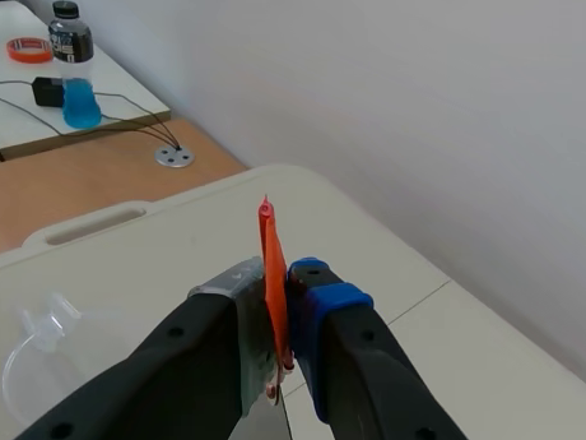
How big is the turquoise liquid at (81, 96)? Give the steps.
Physical size ~ 9.0 cm
Opposite edges: (81, 79), (81, 128)
Apparent size = 128 - 79 = 49 px
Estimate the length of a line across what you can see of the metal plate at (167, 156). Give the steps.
Physical size ~ 7.5 cm
Opposite edges: (154, 156), (194, 156)
Apparent size = 194 - 154 = 40 px
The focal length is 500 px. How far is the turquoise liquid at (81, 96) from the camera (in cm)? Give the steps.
Depth = focal length * physical size / apparent size = 500 * 9.0 / 49 = 91.8 cm
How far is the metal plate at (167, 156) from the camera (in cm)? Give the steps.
Depth = focal length * physical size / apparent size = 500 * 7.5 / 40 = 93.8 cm
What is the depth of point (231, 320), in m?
0.101
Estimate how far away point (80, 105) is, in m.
0.956
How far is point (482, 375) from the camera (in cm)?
47.2
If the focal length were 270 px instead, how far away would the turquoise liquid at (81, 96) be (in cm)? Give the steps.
Depth = focal length * physical size / apparent size = 270 * 9.0 / 49 = 49.6 cm
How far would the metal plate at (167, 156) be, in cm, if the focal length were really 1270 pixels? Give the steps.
Depth = focal length * physical size / apparent size = 1270 * 7.5 / 40 = 238.1 cm
